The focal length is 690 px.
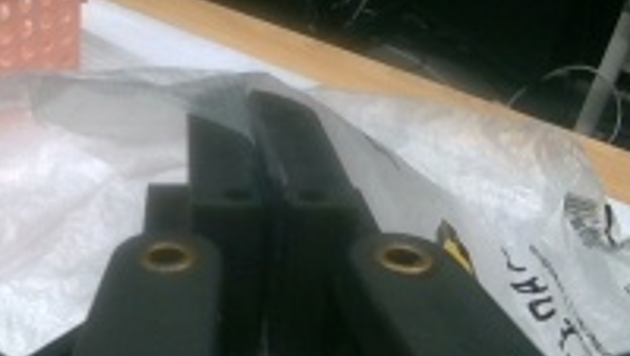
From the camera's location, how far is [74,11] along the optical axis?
0.404m

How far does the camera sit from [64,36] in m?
0.408

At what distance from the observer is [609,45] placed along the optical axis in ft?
5.265

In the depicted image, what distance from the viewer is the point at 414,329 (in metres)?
0.065

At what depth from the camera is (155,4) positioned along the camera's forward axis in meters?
0.593

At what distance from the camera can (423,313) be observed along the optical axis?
2.65 inches

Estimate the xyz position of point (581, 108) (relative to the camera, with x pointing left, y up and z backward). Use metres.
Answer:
(-0.607, 0.166, -1.723)

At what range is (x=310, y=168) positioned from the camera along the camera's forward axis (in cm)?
8.9

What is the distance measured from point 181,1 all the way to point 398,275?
1.883 ft

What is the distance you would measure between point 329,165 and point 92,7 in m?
0.506

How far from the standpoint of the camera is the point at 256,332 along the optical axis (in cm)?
8.7

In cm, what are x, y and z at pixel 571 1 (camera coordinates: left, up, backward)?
(-57.7, 40.8, -167.0)

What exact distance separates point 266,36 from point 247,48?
0.110ft

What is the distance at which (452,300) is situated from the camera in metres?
0.070

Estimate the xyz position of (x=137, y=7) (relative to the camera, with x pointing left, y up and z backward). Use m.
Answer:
(0.157, 0.150, -0.582)

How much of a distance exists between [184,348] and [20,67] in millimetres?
377
